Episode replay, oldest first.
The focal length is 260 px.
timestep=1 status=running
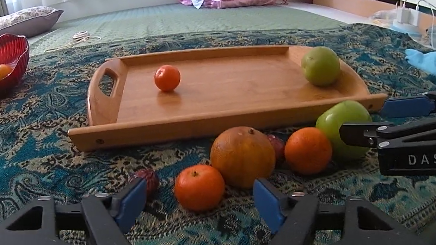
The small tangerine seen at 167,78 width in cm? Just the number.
3.6
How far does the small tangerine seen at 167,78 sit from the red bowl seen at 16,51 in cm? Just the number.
41.9
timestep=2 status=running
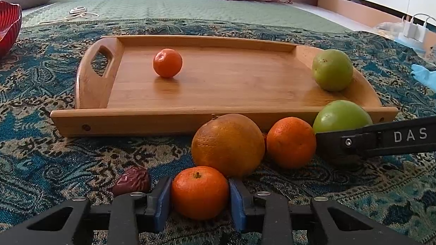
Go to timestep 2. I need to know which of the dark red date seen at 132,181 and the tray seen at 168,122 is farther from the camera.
tray
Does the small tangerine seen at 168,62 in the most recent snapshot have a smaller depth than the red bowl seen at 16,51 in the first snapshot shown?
Yes
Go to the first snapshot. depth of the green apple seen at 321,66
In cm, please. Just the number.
32.7
